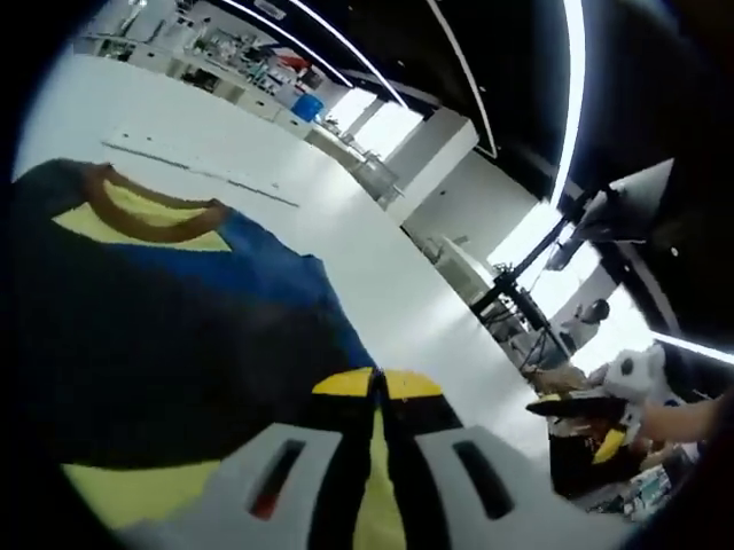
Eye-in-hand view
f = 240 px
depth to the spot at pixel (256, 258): 183 mm
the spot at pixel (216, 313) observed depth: 119 mm
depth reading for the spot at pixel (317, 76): 3741 mm
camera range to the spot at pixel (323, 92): 5733 mm
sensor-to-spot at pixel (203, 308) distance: 114 mm
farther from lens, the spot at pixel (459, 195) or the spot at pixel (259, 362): the spot at pixel (459, 195)
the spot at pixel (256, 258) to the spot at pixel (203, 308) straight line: 76 mm
